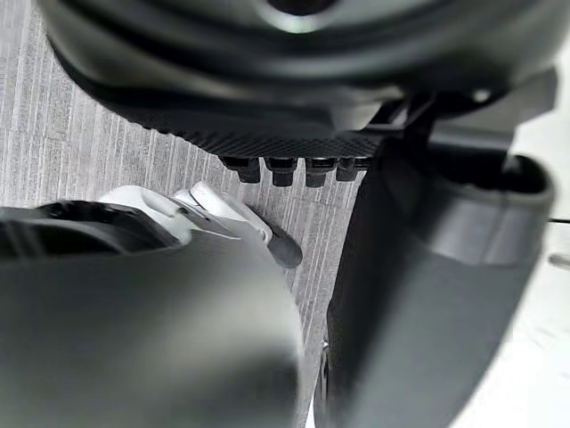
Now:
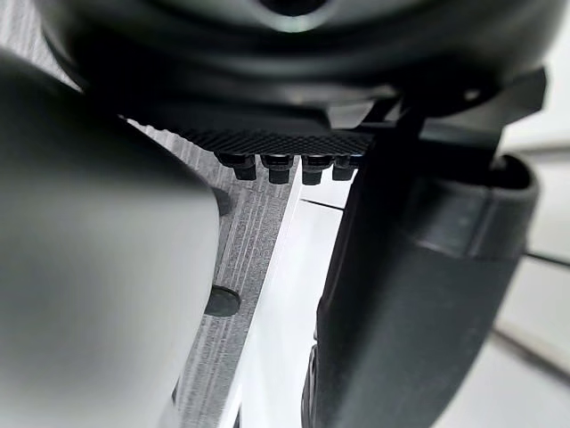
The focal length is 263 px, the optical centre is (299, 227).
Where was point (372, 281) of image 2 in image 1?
on the gripper
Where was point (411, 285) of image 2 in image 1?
moved
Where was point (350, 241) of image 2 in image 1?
on the gripper
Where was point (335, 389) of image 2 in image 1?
on the gripper
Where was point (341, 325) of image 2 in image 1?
on the gripper
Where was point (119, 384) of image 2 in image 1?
out of view
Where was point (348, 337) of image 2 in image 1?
on the gripper
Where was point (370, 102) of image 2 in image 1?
on the gripper
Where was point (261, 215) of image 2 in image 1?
[325, 236]
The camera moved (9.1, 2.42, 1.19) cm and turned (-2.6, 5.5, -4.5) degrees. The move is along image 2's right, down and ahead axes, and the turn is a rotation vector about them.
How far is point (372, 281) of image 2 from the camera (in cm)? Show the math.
In image 1: it moves with the camera, so can't triangulate
Depth by eye ≈ 5.1 cm
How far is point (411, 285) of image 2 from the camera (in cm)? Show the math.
In image 1: it moved, so can't triangulate
Depth by eye ≈ 4.8 cm
